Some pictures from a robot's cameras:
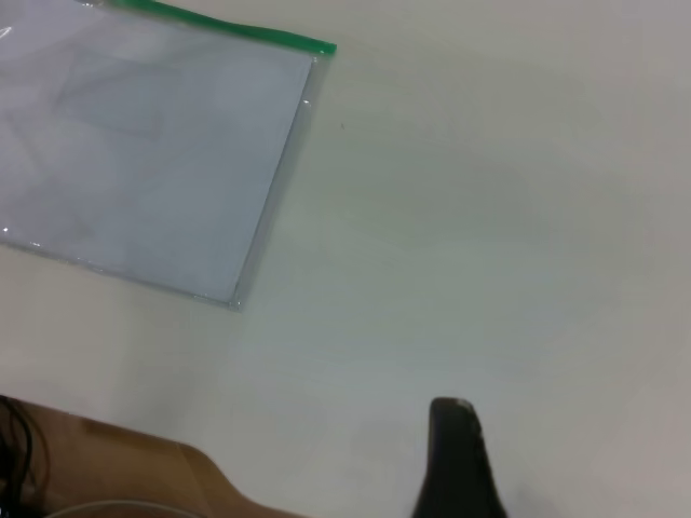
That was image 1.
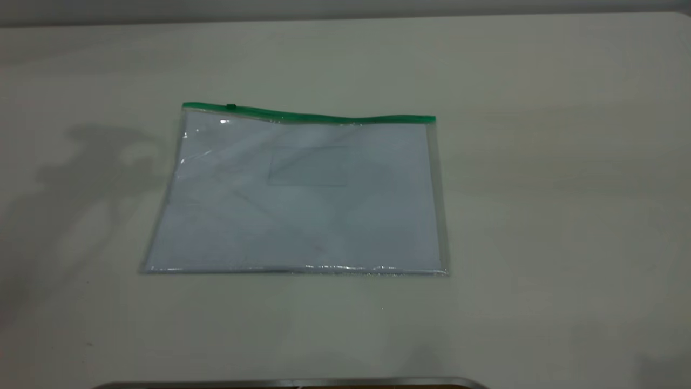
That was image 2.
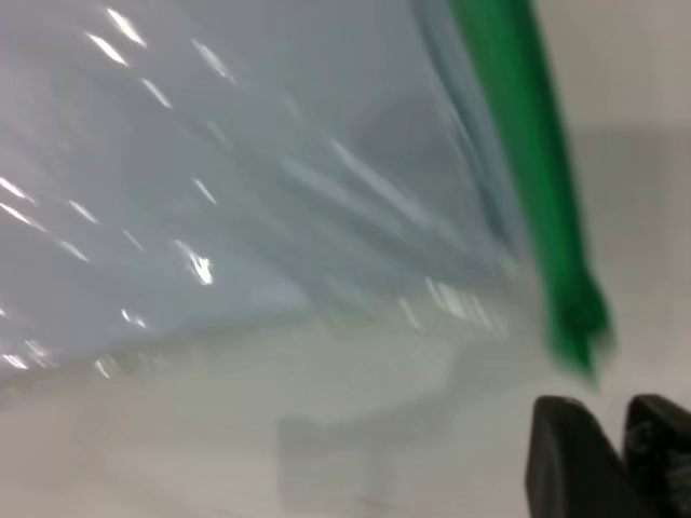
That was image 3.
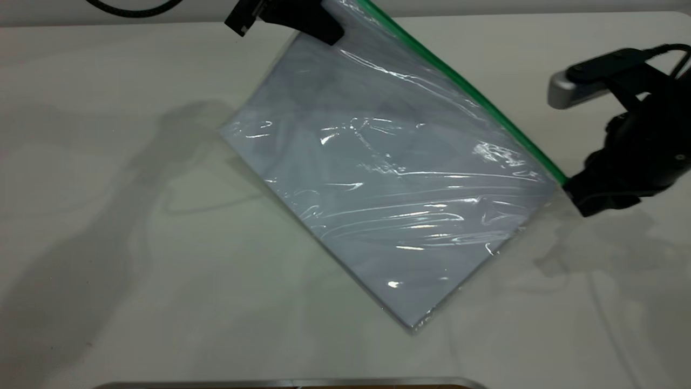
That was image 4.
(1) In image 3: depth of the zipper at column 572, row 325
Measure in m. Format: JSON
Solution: {"result_m": 0.171}
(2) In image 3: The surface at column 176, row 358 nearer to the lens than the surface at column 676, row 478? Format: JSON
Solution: {"result": false}
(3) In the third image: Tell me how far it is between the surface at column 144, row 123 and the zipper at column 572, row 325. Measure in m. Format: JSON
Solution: {"result_m": 0.121}
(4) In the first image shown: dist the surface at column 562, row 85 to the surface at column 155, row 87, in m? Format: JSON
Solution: {"result_m": 0.331}
